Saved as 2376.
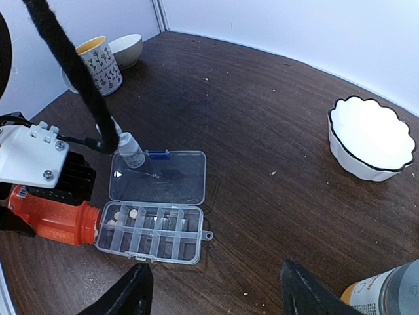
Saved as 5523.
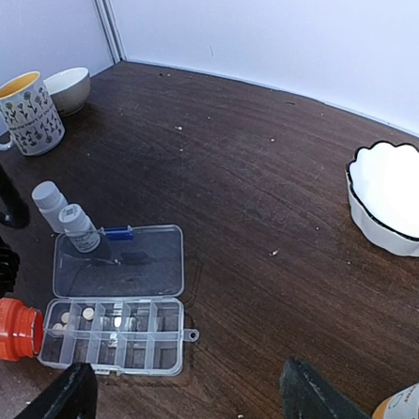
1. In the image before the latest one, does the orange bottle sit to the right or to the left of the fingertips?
Left
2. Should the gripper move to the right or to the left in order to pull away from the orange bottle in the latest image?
Right
